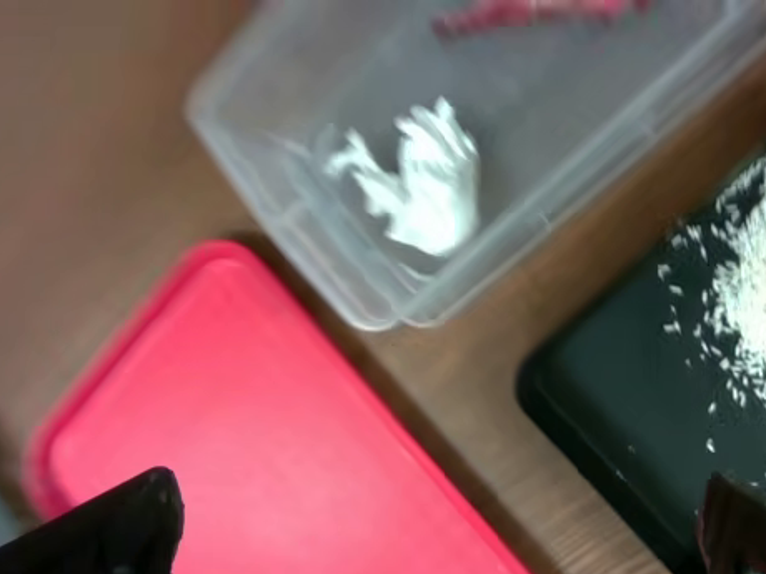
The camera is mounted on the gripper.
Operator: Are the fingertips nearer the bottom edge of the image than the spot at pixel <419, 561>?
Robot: no
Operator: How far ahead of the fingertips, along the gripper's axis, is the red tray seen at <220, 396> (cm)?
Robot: 28.3 centimeters
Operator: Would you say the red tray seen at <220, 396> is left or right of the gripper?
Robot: left
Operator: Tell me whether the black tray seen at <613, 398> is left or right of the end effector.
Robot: right
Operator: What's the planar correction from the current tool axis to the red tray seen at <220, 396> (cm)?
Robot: 17.6 centimeters to the left, then 17.8 centimeters down
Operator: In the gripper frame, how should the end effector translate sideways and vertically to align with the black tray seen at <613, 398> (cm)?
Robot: 11.1 centimeters to the right, then 13.4 centimeters down
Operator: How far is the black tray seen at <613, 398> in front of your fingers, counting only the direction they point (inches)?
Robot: 8.7 inches
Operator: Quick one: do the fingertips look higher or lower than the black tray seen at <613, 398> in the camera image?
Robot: lower
